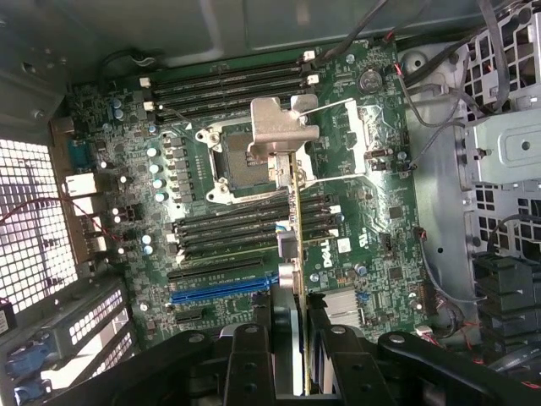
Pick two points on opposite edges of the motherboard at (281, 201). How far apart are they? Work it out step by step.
Real size ≈ 30.1 cm
Opposite edges: (84, 228), (412, 184)
Size in pixels = √((412 − 84)² + (228 − 184)²) = 331 px
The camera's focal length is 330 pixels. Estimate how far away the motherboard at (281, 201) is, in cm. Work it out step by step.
Distance from the camera = focal length × real size / size in pixels = 330 × 30.1 / 331 = 30.0 cm
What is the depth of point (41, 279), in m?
0.232
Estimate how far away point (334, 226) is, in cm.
30.5
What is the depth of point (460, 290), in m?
0.338
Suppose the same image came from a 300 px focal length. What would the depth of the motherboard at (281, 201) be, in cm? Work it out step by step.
Distance from the camera = focal length × real size / size in pixels = 300 × 30.1 / 331 = 27.3 cm
